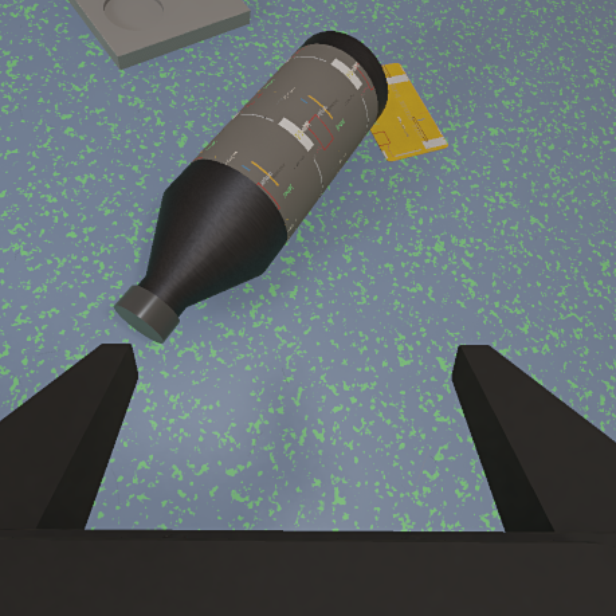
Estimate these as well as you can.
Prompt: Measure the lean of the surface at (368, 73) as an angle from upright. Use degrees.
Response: approximately 58 degrees

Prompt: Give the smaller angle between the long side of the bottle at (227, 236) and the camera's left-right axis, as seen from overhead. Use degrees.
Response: approximately 59 degrees

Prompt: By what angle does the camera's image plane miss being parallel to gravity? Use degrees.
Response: approximately 66 degrees

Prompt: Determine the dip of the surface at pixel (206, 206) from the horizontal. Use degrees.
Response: approximately 28 degrees

